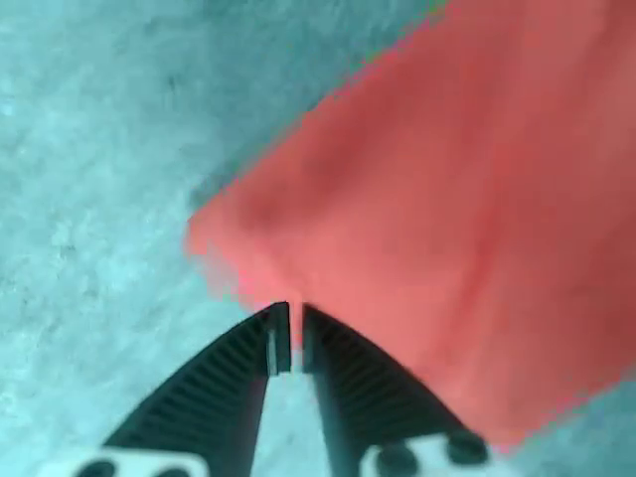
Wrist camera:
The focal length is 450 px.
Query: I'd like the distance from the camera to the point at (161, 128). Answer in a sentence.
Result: Seen from the camera, the point at (161, 128) lies at a depth of 152 mm.
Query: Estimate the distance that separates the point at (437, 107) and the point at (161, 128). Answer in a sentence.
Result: The point at (161, 128) lies at a distance from the point at (437, 107) of about 92 mm.
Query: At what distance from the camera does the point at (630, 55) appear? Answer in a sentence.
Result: From the viewpoint of this photo, the point at (630, 55) is 136 mm away.
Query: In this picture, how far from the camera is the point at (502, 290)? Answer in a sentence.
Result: The point at (502, 290) lies at roughly 158 mm from the camera.
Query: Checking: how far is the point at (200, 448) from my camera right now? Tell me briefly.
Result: The point at (200, 448) sits 79 mm from the camera.
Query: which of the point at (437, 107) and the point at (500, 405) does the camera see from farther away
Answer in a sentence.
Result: Of the point at (437, 107) and the point at (500, 405), the one farther from the camera is the point at (500, 405).
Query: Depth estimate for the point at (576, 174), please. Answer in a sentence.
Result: In this image, the depth of the point at (576, 174) is roughly 150 mm.
